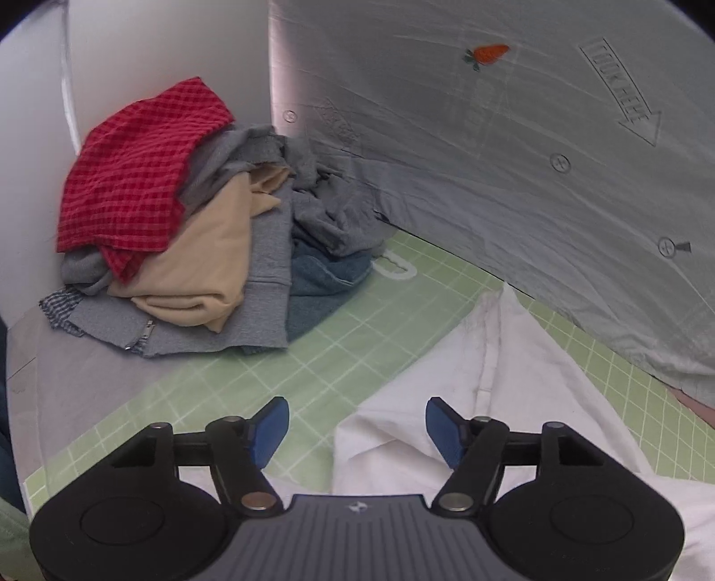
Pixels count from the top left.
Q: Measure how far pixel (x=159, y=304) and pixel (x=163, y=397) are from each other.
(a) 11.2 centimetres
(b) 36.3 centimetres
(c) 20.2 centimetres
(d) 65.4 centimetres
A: (a)
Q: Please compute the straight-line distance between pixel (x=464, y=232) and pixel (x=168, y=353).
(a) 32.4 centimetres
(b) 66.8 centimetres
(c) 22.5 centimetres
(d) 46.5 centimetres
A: (d)
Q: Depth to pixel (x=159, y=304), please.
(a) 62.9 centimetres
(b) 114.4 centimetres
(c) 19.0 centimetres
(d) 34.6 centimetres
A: (d)
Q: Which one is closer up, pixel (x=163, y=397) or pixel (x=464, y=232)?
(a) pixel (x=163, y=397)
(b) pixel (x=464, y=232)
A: (a)
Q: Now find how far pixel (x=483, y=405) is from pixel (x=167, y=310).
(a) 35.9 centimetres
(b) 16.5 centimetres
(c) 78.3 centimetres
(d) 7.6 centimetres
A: (a)
